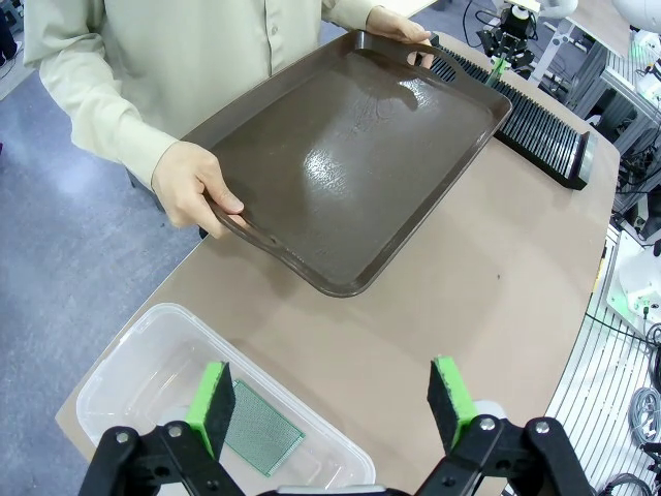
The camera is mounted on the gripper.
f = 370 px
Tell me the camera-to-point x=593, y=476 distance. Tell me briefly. 54.8 cm or so.
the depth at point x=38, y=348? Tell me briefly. Point x=38, y=348 sits about 120.4 cm away.
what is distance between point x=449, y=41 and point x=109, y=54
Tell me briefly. Best guess: 77.8 cm.
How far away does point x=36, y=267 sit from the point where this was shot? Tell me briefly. The depth is 134.1 cm.
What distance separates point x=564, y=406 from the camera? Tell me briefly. About 61.3 cm from the camera.
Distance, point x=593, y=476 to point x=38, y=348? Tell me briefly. roughly 192.2 cm
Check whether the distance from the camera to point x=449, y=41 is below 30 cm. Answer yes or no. no
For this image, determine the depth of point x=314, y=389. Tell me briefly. I'd say 47.7 cm.
